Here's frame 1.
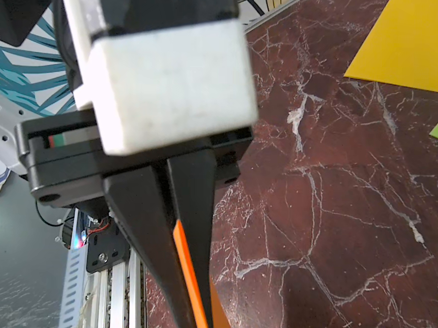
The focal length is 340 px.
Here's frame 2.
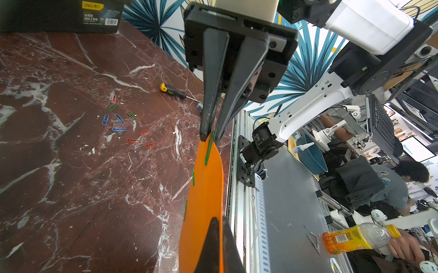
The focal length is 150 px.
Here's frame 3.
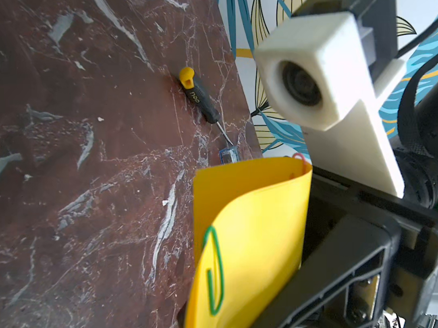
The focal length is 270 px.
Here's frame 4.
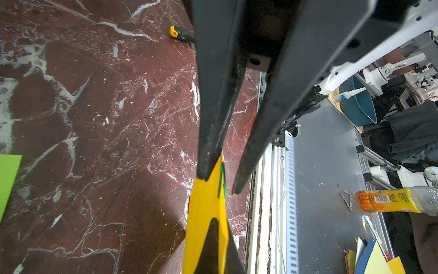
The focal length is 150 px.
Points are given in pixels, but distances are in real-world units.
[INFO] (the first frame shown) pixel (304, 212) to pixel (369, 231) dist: 6.8 cm
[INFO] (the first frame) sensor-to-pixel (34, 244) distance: 56.9 cm
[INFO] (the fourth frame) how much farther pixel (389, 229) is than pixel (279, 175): 17.0 cm
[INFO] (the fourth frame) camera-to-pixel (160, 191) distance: 26.3 cm
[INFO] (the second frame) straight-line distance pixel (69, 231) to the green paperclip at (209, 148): 24.4 cm
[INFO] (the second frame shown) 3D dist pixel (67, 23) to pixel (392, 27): 66.8 cm
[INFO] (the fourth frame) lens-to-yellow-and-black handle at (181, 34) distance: 38.9 cm
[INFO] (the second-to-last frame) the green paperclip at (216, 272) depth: 7.9 cm
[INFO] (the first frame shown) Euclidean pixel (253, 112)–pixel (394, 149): 33.3 cm
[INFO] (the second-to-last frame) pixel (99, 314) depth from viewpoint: 22.0 cm
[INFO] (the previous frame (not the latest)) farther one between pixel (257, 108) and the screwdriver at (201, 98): pixel (257, 108)
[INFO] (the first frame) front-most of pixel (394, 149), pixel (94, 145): pixel (94, 145)
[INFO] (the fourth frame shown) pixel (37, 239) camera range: 18.3 cm
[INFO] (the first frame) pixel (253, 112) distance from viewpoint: 8.2 cm
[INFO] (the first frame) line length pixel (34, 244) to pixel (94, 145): 53.2 cm
